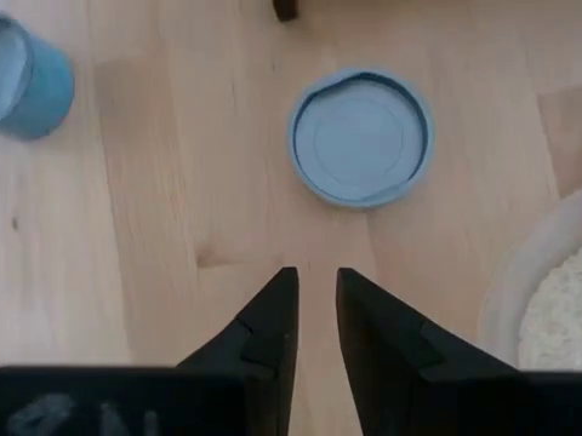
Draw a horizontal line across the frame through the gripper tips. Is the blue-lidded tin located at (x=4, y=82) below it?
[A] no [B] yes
A

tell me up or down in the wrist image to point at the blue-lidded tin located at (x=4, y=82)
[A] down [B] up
B

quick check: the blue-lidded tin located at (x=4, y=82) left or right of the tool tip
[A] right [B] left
B

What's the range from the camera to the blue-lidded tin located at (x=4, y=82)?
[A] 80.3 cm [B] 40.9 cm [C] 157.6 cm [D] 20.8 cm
D

